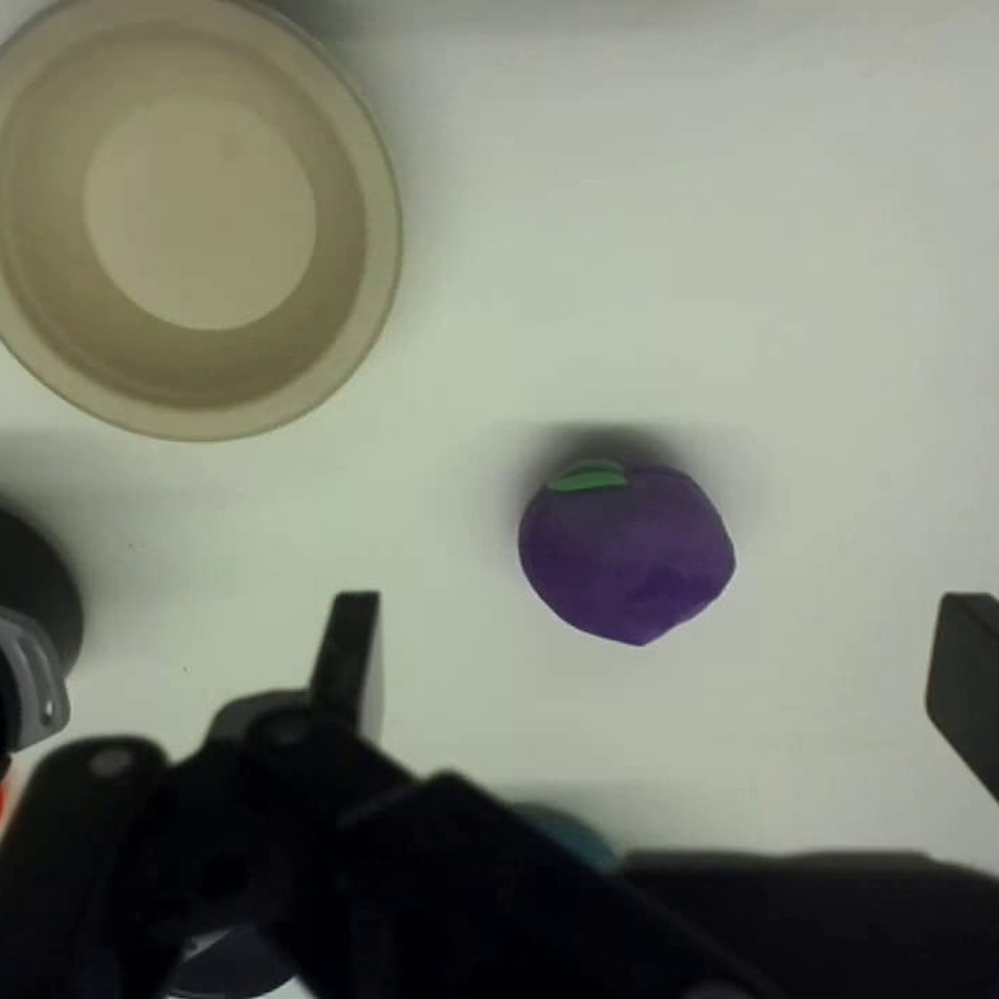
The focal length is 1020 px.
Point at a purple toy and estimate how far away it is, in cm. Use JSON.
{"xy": [627, 555], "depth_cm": 37.7}
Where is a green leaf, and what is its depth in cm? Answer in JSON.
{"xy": [586, 476], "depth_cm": 39.8}
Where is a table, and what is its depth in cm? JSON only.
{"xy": [808, 319], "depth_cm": 40.5}
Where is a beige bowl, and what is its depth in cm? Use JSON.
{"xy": [197, 214], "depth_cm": 38.7}
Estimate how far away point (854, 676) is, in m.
0.474
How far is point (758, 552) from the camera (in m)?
0.448
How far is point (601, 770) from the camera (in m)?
0.497
